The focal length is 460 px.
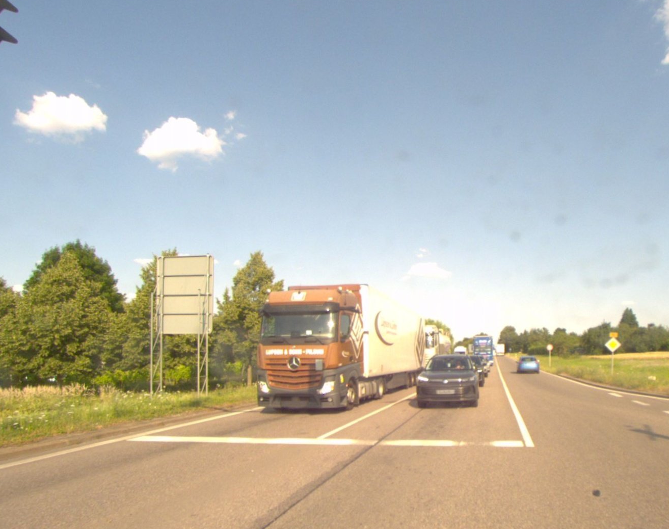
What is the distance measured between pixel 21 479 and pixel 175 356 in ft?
78.8

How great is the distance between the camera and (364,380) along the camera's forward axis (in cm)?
1491

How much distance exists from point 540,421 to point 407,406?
17.3ft

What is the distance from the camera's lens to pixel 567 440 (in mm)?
7758

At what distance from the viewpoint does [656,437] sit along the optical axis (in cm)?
758

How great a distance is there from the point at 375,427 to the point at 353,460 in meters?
3.43

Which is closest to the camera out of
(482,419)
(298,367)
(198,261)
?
(482,419)

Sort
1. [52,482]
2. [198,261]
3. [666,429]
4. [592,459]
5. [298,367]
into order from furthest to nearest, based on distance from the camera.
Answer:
[198,261] > [298,367] > [666,429] > [52,482] > [592,459]

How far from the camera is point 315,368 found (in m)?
12.5

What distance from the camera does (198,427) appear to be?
463 inches

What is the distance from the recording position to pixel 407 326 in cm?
2297

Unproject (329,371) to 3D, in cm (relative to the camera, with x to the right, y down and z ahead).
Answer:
(-10, 286, 1242)

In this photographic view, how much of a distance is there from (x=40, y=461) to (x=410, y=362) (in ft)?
57.8

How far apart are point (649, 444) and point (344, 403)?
25.9ft

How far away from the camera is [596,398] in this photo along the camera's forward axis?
14958 mm

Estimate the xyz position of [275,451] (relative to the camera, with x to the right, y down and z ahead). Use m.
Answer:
(-1.08, 3.38, 8.27)

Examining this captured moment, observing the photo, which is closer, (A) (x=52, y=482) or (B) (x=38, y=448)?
(A) (x=52, y=482)

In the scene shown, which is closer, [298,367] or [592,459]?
[592,459]

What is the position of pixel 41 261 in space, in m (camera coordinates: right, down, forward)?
(-25.59, 0.34, 47.66)

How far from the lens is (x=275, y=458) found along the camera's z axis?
773 centimetres

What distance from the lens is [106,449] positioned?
9.34m

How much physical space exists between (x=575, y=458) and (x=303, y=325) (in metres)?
10.0

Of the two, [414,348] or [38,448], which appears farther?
[414,348]
